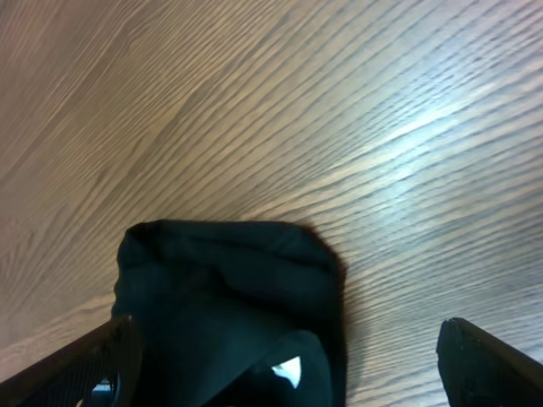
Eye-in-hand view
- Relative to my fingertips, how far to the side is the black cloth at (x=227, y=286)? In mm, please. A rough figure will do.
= 56 to the left
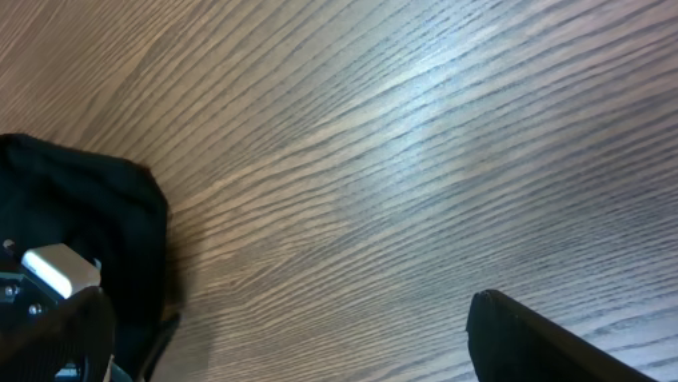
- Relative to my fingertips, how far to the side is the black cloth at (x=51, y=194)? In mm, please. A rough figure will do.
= 212 to the left
